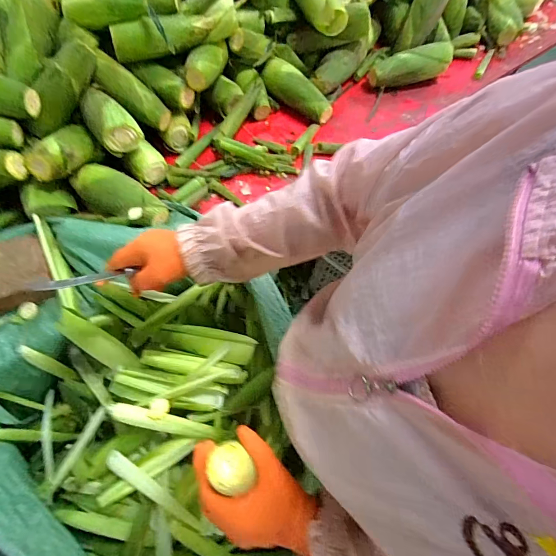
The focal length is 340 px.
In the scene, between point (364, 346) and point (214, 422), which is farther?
point (214, 422)

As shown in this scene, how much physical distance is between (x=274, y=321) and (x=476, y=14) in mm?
998

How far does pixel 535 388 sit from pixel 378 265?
128mm

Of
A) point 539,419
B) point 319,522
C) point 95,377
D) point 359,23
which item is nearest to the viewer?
point 539,419

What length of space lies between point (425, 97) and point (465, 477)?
921 mm

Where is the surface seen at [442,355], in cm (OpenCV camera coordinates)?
(10.3, 4.9, 21.9)

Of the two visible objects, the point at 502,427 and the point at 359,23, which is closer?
the point at 502,427

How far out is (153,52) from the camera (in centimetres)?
67.1

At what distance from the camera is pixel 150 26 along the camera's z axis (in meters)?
0.644

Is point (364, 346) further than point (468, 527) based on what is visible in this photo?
Yes

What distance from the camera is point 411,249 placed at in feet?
0.835

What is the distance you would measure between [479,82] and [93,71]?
3.011ft

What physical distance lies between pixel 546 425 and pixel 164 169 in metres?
0.695

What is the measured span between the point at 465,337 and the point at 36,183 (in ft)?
2.330

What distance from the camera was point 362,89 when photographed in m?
0.860

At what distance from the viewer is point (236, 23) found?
2.377 ft

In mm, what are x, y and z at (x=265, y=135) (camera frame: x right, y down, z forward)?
(-31, -333, 798)

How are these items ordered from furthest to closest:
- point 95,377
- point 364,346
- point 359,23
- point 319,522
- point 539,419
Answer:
point 359,23
point 95,377
point 319,522
point 364,346
point 539,419

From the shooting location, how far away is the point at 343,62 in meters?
0.850

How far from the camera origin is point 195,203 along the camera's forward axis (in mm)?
697

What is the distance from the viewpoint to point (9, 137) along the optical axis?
23.12 inches

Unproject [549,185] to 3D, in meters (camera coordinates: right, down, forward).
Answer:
(0.142, -0.049, 0.186)

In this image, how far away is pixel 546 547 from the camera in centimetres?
17.0
